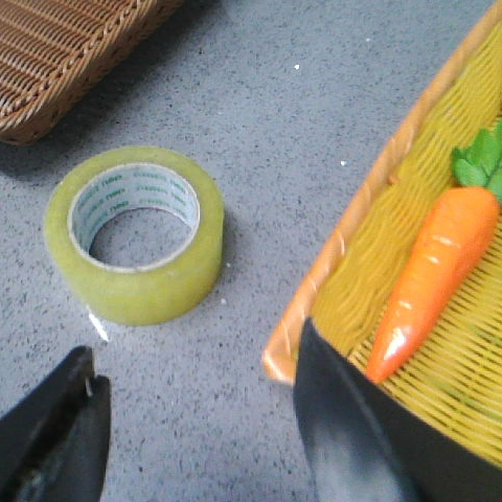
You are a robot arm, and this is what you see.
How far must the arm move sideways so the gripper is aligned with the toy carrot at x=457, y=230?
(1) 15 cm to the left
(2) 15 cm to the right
(2)
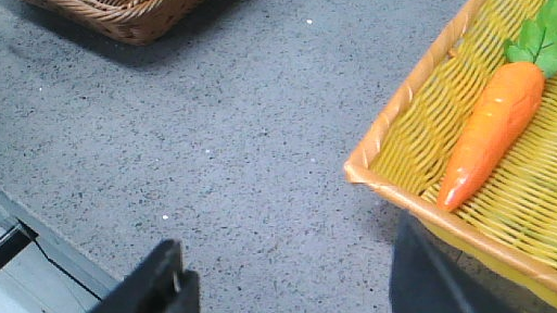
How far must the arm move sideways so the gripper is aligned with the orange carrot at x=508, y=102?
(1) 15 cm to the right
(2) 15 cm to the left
(1)
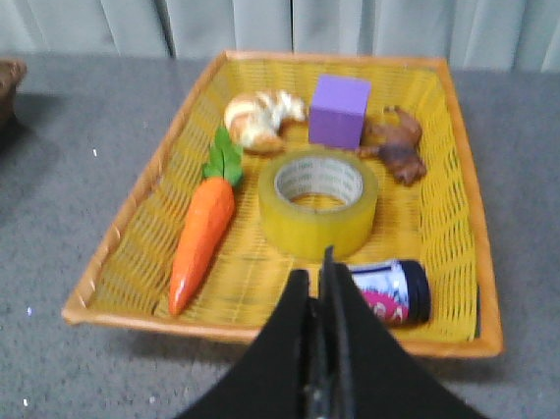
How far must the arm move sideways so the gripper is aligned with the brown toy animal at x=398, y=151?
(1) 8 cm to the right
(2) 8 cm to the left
(1)
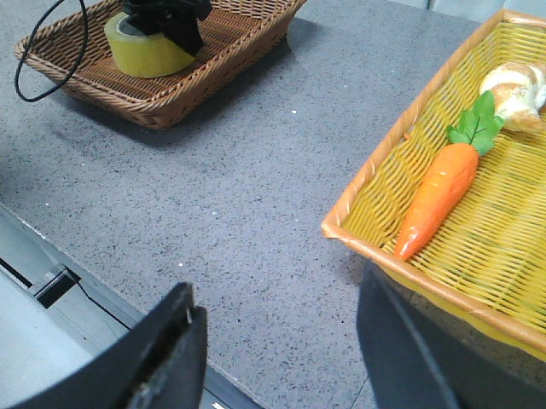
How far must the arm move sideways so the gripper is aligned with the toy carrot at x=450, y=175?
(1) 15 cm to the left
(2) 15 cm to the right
(2)
